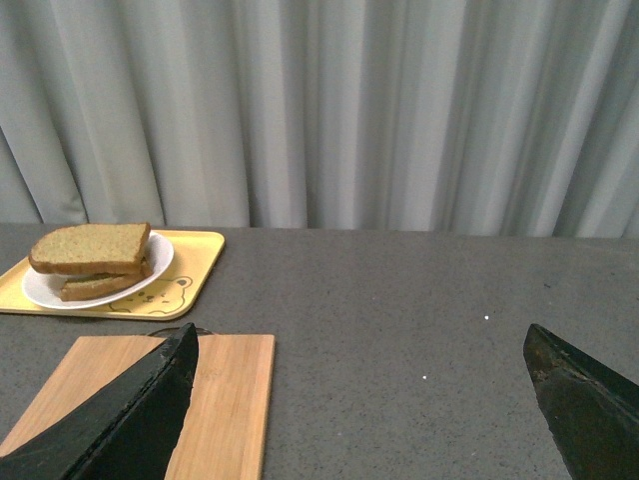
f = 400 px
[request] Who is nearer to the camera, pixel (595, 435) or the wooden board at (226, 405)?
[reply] Pixel (595, 435).
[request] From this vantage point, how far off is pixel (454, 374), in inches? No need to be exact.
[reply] About 18 in.
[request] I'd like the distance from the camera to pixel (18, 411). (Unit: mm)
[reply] About 406 mm.
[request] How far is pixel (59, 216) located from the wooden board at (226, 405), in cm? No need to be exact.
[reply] About 59 cm.
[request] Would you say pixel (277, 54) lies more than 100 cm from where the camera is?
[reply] No.
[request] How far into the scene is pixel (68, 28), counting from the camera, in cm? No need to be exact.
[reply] About 57 cm.
